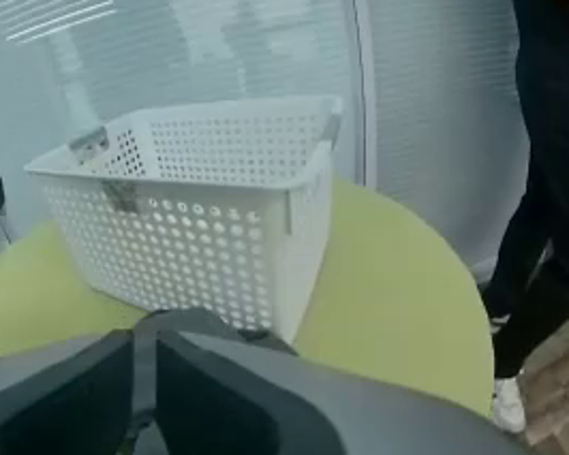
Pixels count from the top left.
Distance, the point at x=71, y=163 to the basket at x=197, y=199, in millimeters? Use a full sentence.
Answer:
The vector from the point at x=71, y=163 to the basket at x=197, y=199 has a length of 270 mm.
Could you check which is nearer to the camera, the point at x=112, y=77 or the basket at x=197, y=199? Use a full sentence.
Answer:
Weighing the point at x=112, y=77 against the basket at x=197, y=199 for camera distance, the nearer is the basket at x=197, y=199.
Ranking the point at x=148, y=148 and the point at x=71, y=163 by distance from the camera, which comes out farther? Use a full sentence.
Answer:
When the point at x=148, y=148 and the point at x=71, y=163 are compared by camera distance, the farther is the point at x=148, y=148.
